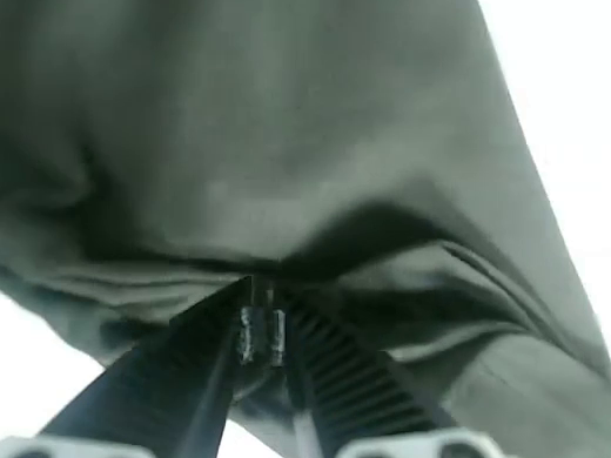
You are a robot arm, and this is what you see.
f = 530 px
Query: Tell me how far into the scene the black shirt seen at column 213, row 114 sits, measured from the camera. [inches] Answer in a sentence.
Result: It's about 5.4 inches away.
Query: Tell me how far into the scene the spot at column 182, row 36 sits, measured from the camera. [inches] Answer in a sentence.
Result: It's about 5.1 inches away.
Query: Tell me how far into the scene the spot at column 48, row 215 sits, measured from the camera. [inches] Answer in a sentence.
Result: It's about 5.5 inches away.
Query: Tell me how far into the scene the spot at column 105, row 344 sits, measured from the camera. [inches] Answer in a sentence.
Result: It's about 5.8 inches away.
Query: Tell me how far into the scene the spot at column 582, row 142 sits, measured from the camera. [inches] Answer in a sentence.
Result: It's about 5.9 inches away.
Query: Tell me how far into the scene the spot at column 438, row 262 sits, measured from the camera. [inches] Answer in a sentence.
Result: It's about 5.7 inches away.
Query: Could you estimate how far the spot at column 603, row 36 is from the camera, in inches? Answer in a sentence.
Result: It's 5.5 inches away.
